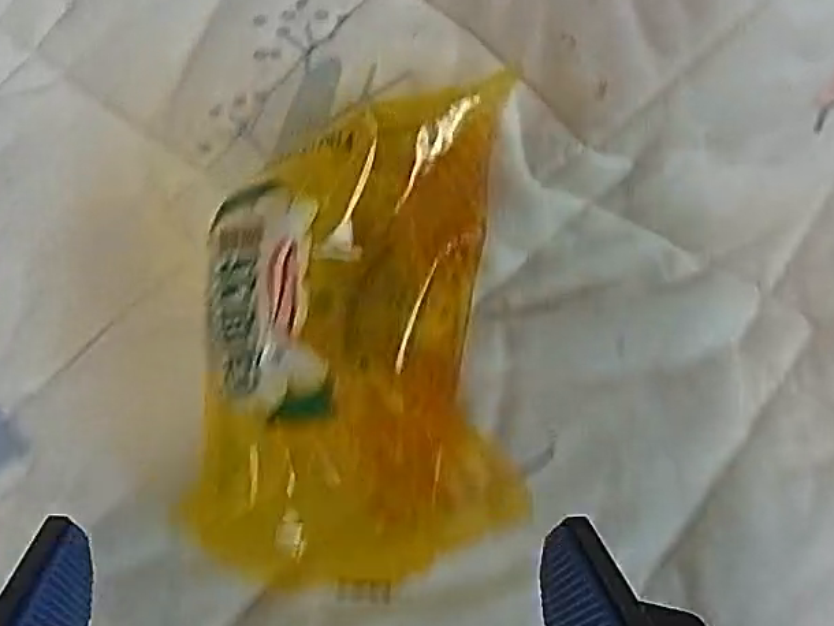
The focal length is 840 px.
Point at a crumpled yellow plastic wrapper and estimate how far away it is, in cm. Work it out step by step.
Location: (358, 345)
Edges: (340, 116), (355, 587)
Size in pixels = sqrt((355 - 340)**2 + (587 - 116)**2) = 471 px
Physical size ~ 9.0 cm
Distance = focal length * physical size / size in pixels = 840 * 9.0 / 471 = 16.1 cm
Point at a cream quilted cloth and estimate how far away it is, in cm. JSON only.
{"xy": [721, 278], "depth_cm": 18.7}
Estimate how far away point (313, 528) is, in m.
0.153
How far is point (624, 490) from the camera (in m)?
0.170
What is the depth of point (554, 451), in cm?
17.6
